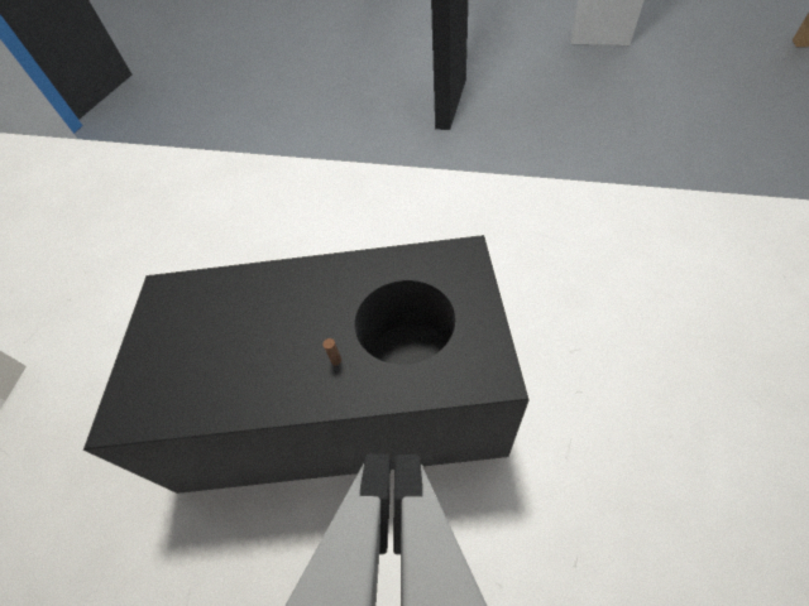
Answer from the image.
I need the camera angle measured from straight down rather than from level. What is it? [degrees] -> 37°
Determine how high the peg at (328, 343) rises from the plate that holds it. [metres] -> 0.012 m
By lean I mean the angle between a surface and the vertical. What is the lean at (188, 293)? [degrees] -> 90°
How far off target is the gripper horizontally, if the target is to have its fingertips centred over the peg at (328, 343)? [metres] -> 0.056 m
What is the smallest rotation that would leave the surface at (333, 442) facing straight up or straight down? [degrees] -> 90°
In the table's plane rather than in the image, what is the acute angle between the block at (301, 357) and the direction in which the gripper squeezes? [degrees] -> 5°
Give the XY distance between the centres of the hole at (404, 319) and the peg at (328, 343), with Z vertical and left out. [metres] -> 0.030 m
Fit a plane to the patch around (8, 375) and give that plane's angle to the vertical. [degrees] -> 0°
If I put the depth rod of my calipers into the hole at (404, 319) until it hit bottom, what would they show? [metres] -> 0.033 m
